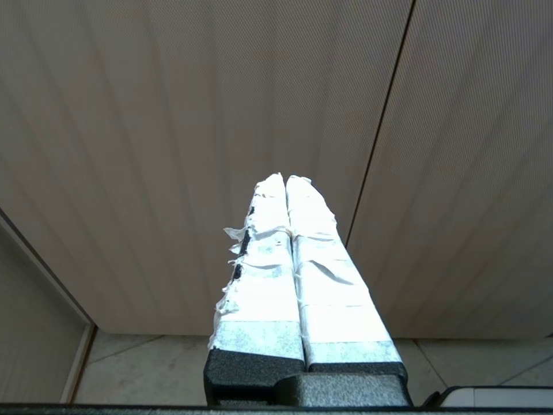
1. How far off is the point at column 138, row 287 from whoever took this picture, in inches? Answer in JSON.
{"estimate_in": 22.6}
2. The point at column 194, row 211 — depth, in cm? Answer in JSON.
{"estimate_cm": 43.2}
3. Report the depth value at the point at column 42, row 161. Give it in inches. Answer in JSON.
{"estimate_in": 14.6}
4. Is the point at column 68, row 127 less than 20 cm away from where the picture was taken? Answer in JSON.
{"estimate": false}
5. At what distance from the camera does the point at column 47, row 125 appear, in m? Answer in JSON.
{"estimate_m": 0.338}
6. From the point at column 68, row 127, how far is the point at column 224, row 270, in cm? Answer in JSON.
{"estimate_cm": 28.0}
